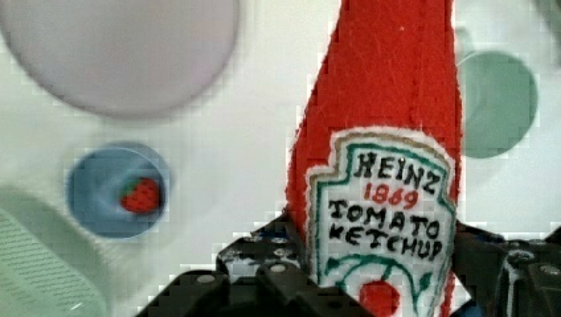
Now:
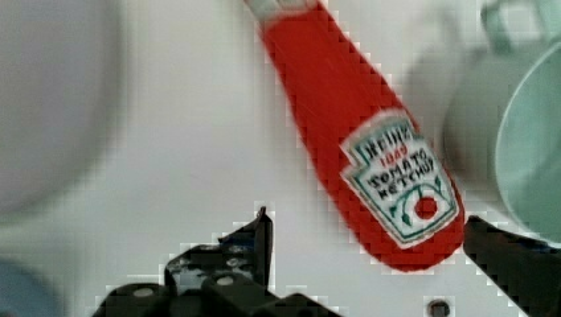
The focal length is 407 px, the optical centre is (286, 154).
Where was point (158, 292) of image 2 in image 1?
on the gripper
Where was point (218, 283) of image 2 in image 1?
on the gripper
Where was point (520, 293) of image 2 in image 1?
on the gripper
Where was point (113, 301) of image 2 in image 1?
on the gripper
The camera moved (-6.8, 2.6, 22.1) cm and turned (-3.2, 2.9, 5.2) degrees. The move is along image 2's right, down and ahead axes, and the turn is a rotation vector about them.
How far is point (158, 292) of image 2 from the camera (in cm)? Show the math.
Match in image 1: it moves with the camera, so can't triangulate
Estimated depth ≈ 9.6 cm
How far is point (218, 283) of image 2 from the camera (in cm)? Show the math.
Match in image 1: it moves with the camera, so can't triangulate
Estimated depth ≈ 10.1 cm
